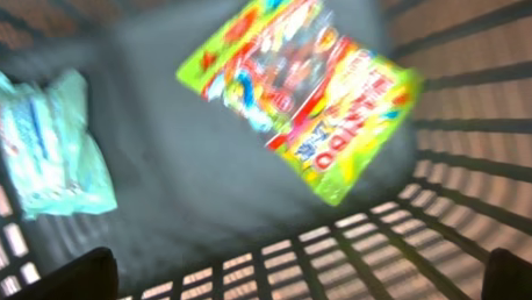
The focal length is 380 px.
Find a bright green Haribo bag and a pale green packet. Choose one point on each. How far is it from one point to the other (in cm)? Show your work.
Bright green Haribo bag: pixel (323, 98), depth ≈ 35.3 cm
Pale green packet: pixel (55, 163), depth ≈ 29.2 cm
Gap in the image plane ≈ 22.1 cm
Depth gap = 35.3 − 29.2 = 6.1 cm
Distance = √(gap in the image plane² + depth gap²) = √(22.1² + 6.1²) = 22.9 cm
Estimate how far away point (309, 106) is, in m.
0.35
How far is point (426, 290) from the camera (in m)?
0.23
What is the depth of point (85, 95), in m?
0.31
